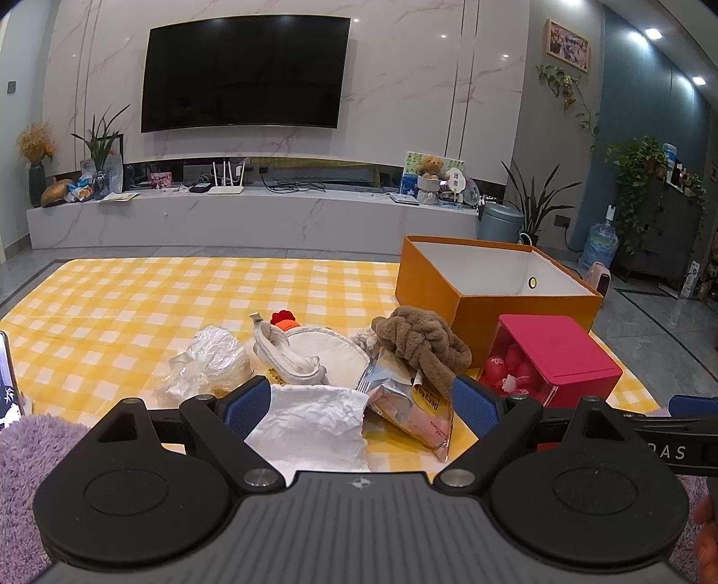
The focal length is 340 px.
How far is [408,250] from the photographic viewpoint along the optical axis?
530 mm

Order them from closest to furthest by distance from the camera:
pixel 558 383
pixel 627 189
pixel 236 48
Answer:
pixel 558 383
pixel 236 48
pixel 627 189

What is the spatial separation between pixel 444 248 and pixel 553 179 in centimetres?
204.3

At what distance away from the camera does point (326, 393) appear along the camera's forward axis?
26.5cm

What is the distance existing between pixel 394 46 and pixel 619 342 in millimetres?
2017

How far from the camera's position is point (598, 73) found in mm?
1569

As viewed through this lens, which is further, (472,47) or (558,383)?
(472,47)

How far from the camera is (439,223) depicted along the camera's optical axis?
183.4 centimetres

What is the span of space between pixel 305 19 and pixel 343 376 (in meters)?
1.884

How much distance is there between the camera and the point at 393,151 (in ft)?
6.059

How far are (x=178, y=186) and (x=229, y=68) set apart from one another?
0.773 m

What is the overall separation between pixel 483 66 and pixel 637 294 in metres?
1.975

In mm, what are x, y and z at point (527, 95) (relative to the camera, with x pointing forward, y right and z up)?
(1692, 1103, 1367)

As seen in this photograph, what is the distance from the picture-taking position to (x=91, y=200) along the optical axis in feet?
4.926

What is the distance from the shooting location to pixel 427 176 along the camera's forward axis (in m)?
1.797

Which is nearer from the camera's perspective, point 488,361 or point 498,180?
point 488,361

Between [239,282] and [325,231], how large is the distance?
1.269 meters

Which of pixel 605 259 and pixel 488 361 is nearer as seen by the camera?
pixel 488 361

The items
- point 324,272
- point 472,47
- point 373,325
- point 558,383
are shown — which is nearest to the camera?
point 558,383

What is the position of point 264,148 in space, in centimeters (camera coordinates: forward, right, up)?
(175.1, -56.4, 89.7)

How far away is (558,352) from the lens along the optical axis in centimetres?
28.6

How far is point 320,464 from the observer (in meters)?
0.267

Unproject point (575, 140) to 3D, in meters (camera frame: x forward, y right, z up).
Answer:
(1.842, 1.549, 1.169)
